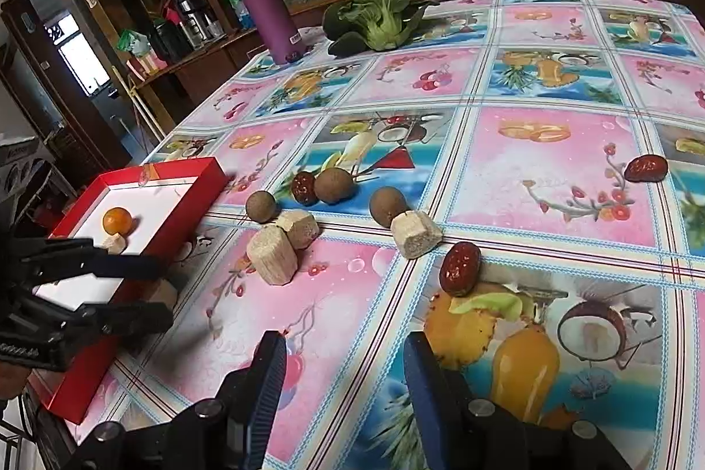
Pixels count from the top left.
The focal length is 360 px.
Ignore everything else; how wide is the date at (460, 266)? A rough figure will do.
2 centimetres.
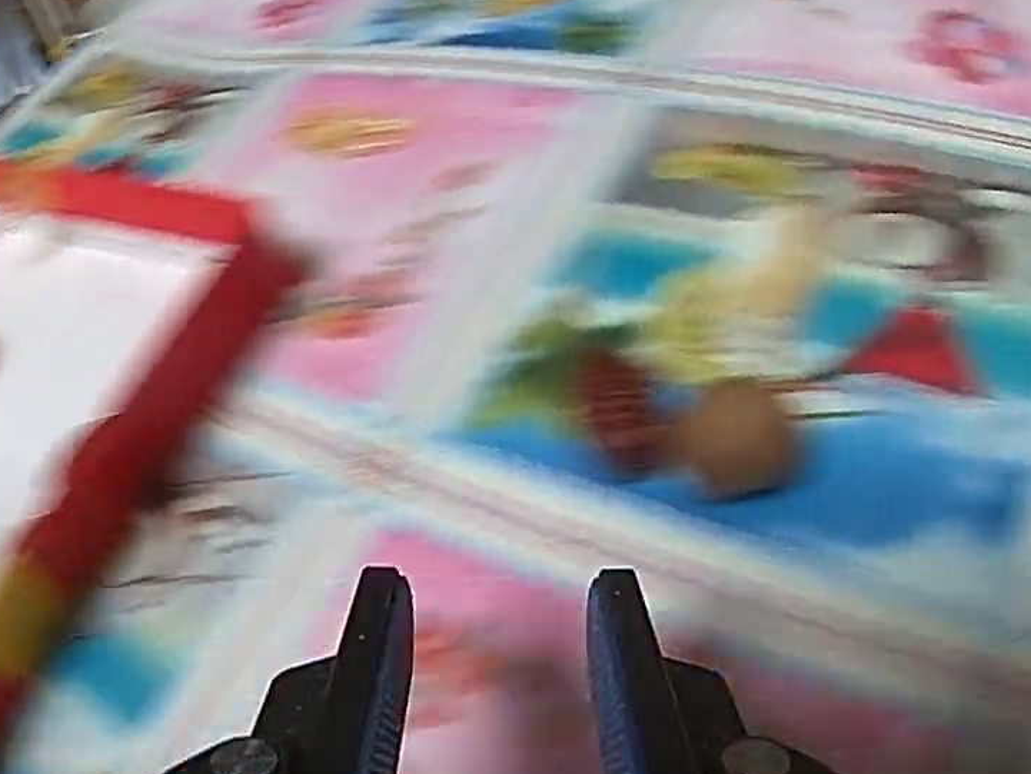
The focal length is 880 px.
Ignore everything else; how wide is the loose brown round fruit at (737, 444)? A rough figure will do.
2 centimetres.
